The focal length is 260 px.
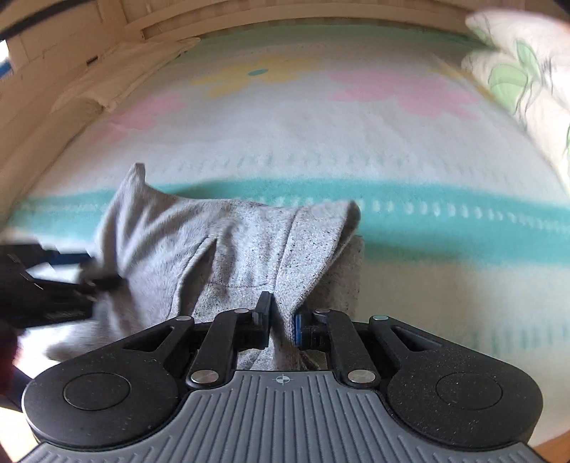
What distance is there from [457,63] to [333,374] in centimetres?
81.1

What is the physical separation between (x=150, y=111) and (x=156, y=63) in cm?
35.8

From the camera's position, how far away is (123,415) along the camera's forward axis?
0.039 m

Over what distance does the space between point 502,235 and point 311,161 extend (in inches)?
9.98

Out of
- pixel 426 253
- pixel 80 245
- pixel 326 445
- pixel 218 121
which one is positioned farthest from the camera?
pixel 218 121

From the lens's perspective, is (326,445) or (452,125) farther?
(452,125)

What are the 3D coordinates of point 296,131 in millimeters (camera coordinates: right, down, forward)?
(22, -161, 369)

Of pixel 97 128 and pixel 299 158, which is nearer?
pixel 299 158

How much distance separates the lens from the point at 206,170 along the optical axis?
349 millimetres

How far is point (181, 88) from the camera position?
556 millimetres

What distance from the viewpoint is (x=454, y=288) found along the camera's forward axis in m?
0.204

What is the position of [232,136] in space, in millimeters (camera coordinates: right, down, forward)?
(-78, -163, 390)

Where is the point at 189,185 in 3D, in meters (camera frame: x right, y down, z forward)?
(-0.125, -0.074, 0.337)

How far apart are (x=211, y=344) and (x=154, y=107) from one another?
0.638 metres

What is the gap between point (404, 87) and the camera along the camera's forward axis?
420 millimetres

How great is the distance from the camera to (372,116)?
37.1 centimetres

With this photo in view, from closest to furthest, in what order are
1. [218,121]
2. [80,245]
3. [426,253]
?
[426,253] → [80,245] → [218,121]

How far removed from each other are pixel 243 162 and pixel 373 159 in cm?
17.3

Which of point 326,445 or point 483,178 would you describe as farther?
point 483,178

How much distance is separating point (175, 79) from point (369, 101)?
1.783 ft

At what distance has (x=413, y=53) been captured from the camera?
20.43 inches

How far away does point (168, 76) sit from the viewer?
0.632 m

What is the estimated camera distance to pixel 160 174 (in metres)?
0.365
